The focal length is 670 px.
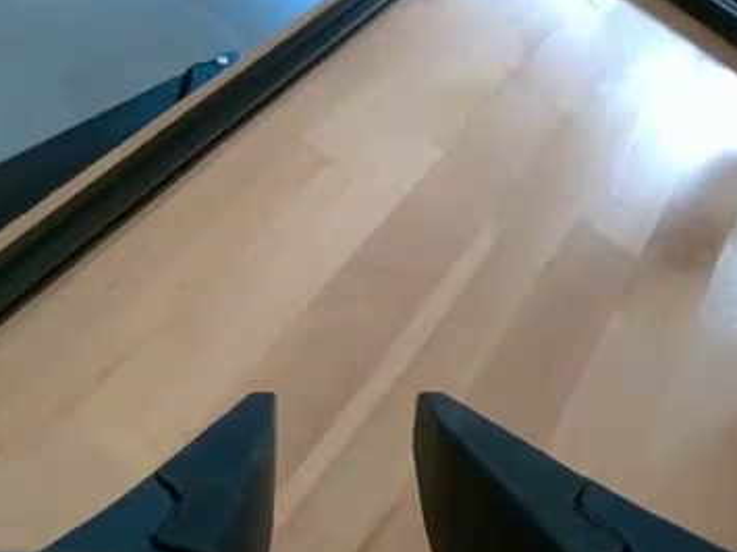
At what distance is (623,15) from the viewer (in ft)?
2.10

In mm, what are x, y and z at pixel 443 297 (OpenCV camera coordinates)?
(41, 13, 396)

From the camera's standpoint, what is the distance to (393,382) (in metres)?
0.35

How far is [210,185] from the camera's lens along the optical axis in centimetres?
37.4

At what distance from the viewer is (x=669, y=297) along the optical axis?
468 mm

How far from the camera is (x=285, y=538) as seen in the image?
290mm

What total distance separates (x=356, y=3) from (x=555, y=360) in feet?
0.94

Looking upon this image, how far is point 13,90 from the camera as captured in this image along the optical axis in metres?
1.41

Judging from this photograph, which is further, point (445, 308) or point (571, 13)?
point (571, 13)

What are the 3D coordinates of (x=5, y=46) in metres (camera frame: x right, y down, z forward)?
(-0.846, -0.539, 1.471)

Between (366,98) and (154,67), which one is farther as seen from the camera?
(154,67)

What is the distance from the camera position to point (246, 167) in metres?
0.39

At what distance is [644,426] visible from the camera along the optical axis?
40.2 cm

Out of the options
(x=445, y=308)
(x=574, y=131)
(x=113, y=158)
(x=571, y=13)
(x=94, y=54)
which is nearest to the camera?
(x=113, y=158)

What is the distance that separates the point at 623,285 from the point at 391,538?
24.1cm

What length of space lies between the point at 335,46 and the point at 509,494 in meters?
0.44

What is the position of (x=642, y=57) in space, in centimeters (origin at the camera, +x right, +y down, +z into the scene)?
(22.6, -18.4, 61.4)

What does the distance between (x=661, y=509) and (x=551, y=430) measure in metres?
0.07

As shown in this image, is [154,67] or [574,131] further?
[154,67]

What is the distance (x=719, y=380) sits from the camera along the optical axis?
445mm

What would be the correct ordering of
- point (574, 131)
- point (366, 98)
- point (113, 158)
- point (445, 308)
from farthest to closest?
point (574, 131) > point (366, 98) > point (445, 308) > point (113, 158)

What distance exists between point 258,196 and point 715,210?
0.35 metres

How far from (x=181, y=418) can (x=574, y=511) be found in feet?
0.84
